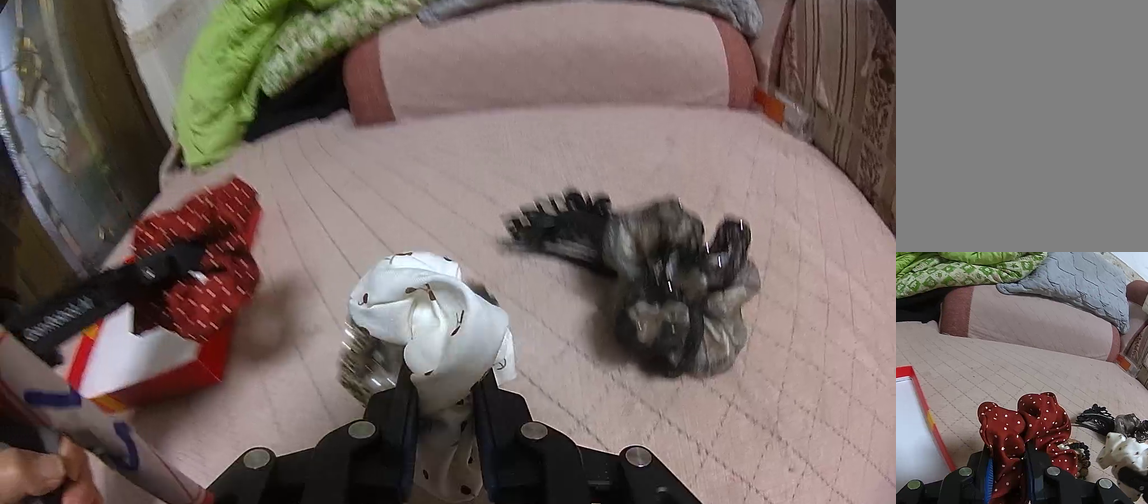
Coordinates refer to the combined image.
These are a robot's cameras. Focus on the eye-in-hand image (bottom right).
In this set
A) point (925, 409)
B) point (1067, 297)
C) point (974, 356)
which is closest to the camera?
point (925, 409)

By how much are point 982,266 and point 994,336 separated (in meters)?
0.259

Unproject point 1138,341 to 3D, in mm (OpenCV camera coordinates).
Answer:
(592, -198, 708)

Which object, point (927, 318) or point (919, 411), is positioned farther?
point (927, 318)

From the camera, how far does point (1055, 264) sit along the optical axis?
543 millimetres

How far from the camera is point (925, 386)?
274 millimetres

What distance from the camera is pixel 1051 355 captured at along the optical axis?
0.574 m

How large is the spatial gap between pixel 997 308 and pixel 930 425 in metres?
0.449

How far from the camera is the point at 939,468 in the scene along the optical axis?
0.510 feet

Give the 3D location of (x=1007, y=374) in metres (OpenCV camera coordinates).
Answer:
(-0.032, -0.009, 0.386)

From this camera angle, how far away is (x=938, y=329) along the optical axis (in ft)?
1.756

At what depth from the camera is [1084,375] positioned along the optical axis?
51.7cm

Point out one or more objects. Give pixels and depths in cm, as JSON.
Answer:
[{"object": "red dotted scrunchie", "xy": [1025, 431], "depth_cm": 10.5}, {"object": "bed", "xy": [983, 364], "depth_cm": 38.9}]

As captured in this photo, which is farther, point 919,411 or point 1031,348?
point 1031,348

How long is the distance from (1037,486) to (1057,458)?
0.141 feet

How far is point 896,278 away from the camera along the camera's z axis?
1.322 feet

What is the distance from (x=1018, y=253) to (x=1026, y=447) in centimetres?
63.7

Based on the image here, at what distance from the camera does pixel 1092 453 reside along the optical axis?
10.22 inches
